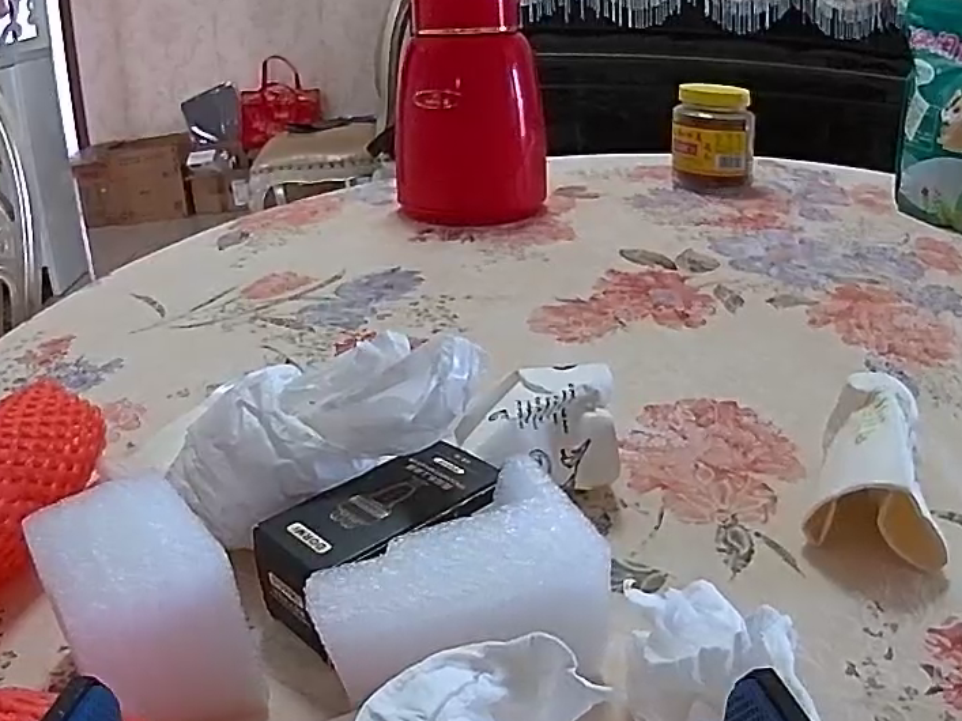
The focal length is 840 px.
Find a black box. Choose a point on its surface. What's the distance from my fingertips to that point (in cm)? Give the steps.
Where the fingertips would meet: at (433, 697), depth ≈ 12.9 cm
Black box: at (374, 508), depth ≈ 28.4 cm
Ahead = object depth - fingertip depth = 28.4 - 12.9 = 15.5 cm
Right of the fingertips ≈ -1.9 cm
Down from the fingertips ≈ -2.2 cm
Distance = sqrt(ahead^2 + right^2 + down^2) = sqrt(15.5^2 + (-1.9)^2 + (-2.2)^2) = 15.8 cm
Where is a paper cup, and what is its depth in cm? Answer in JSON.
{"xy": [871, 480], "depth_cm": 28.4}
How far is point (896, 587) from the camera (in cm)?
28.7
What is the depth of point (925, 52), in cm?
68.2
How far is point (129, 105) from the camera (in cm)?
388.5
